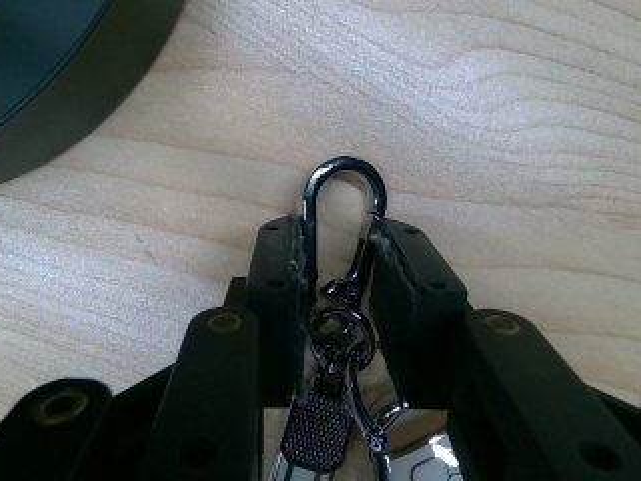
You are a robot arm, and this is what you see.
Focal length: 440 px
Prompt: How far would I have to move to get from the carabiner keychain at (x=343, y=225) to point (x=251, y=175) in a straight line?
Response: The distance is about 26 mm.

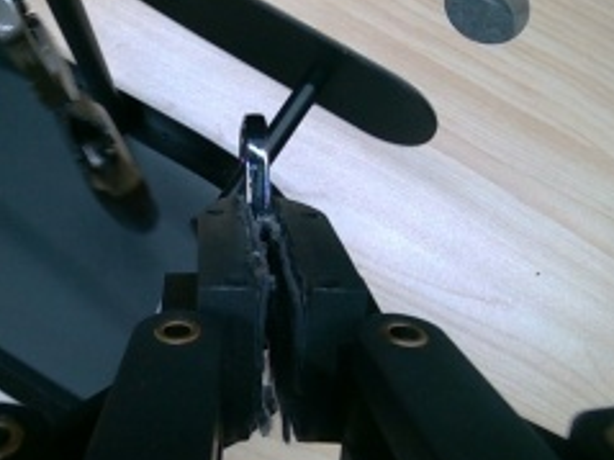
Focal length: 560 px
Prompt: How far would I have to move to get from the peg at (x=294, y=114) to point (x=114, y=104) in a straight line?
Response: The distance is about 186 mm.

